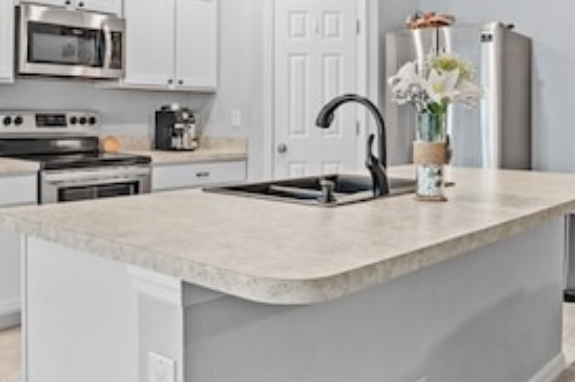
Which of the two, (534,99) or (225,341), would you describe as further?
(534,99)

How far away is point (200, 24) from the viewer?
4701 millimetres

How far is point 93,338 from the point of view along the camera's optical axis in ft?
5.05

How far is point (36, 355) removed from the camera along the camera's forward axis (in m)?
1.74

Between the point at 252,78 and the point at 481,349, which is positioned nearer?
the point at 481,349

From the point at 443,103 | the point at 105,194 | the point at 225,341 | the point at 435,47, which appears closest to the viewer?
the point at 225,341

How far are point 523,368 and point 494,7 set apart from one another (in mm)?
3083

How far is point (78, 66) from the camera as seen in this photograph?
12.8ft

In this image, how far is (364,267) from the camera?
3.86 feet

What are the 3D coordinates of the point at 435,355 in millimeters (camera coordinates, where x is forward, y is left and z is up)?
(2099, -446, -498)

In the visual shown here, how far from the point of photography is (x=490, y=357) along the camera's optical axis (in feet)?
8.06

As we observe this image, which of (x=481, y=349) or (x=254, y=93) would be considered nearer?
(x=481, y=349)

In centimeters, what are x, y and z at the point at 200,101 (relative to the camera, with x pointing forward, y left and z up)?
(510, 72, 73)

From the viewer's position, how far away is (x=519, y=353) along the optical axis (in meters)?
2.71

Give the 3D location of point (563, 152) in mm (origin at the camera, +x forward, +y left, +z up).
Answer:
(4726, -1929, 298)

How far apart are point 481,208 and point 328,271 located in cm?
93

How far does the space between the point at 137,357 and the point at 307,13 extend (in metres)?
3.73

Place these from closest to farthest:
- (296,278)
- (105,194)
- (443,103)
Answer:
(296,278)
(443,103)
(105,194)

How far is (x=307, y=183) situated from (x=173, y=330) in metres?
1.11

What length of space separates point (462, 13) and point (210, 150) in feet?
7.39

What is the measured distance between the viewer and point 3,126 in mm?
3811

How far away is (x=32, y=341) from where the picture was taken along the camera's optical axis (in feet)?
5.73

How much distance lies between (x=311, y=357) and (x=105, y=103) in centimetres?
333
